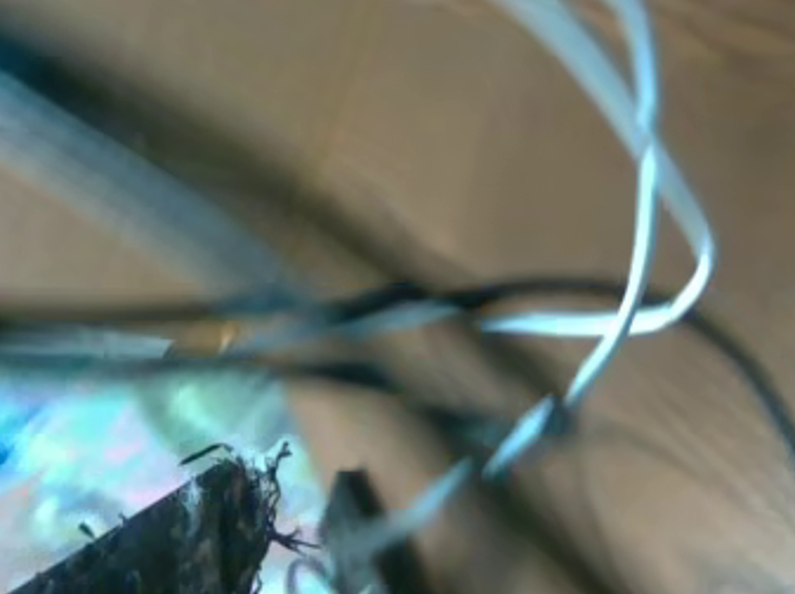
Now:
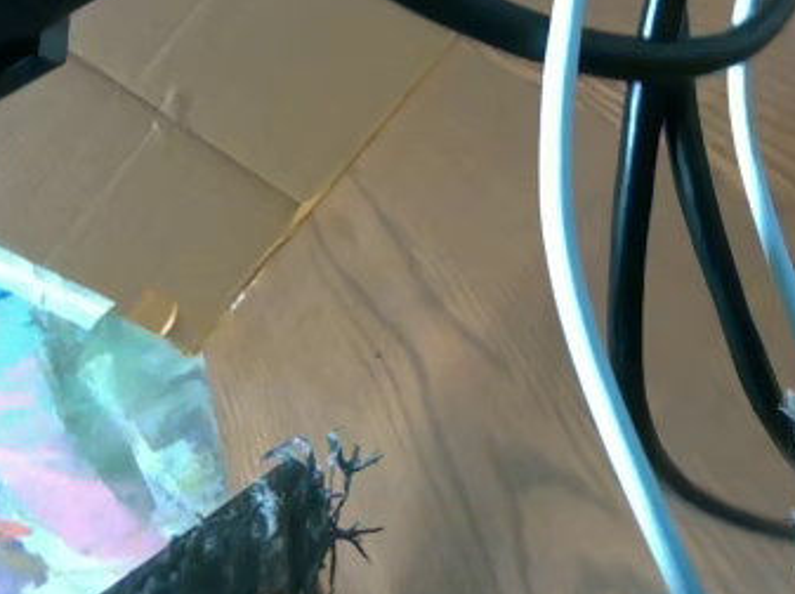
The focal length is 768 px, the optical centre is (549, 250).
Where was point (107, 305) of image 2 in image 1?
[165, 344]
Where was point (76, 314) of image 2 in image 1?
[142, 360]
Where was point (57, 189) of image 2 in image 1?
[82, 260]
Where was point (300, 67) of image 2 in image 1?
[242, 72]
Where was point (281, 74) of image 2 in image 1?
[228, 85]
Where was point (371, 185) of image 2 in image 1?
[344, 156]
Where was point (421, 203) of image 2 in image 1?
[383, 157]
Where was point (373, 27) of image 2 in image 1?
[292, 9]
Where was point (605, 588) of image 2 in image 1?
[587, 439]
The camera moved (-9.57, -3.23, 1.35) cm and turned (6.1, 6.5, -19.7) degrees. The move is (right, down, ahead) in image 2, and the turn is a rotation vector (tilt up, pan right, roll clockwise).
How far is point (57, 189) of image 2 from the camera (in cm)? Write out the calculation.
Match in image 1: (82, 260)
Lens distortion: small
Corrected for the turn = (82, 260) rotated by (-6.1, -6.5, 19.7) degrees = (-31, 158)
Disparity in x = -31 - 57 = -88 px
Pixels from centre = -31 - 549 = -580 px
Depth = (focal length * move right - pixels from centre * move ahead) / disparity = (768 * (-9.57) - (-580) * 1.35) / (-88) = (-7349.76 - (-783)) / (-88) = -6566.76 / (-88) = 74.6 cm
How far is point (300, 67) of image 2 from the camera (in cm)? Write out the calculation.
Match in image 1: (242, 72)
Lens distortion: small
Corrected for the turn = (242, 72) rotated by (-6.1, -6.5, 19.7) degrees = (215, 39)
Disparity in x = 215 - 300 = -85 px
Pixels from centre = 215 - 549 = -334 px
Depth = (focal length * move right - pixels from centre * move ahead) / disparity = (768 * (-9.57) - (-334) * 1.35) / (-85) = (-7349.76 - (-450.9)) / (-85) = -6898.86 / (-85) = 81.2 cm
